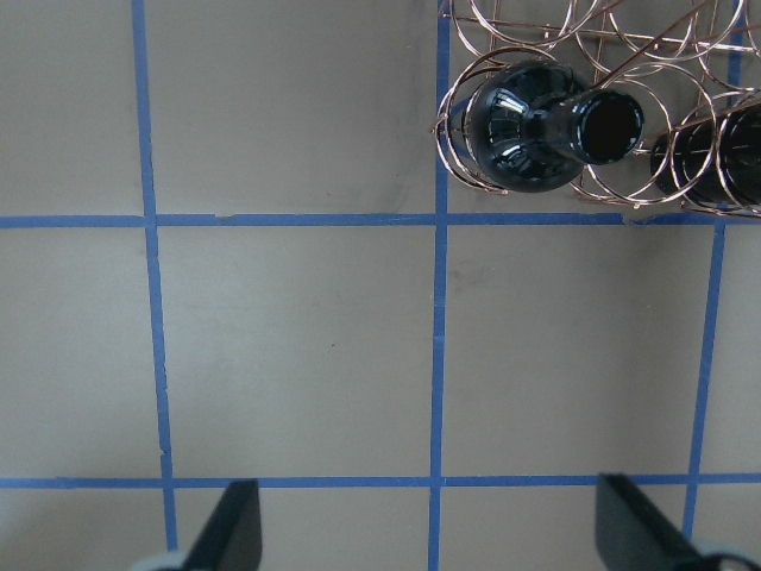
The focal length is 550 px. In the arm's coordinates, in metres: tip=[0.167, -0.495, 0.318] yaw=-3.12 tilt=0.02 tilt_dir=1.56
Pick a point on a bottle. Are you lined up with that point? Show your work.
Bottle: pixel (538, 125)
Where the gripper would land: (398, 311)
Gap right in the image ≈ 0.063 m
Gap up in the image ≈ 0.121 m
Image right, in the arm's axes = (cos(yaw), sin(yaw)) = (cos(-3.12), sin(-3.12)) = (-1.000, -0.022)
Image up, in the arm's axes = (-sin(yaw), cos(yaw)) = (0.022, -1.000)
Move = gap right × image right + gap up × image up = 0.063 × (-1.000, -0.022) + 0.121 × (0.022, -1.000) = (-0.060, -0.122) m
Goal = tip + move = (0.167, -0.495) + (-0.060, -0.122) = (0.107, -0.617) m
Length of the move = √((-0.060)² + (-0.122)²) = 0.136 m
Lined up (within 0.02 m)? 0.136 ≥ 0.02, so no
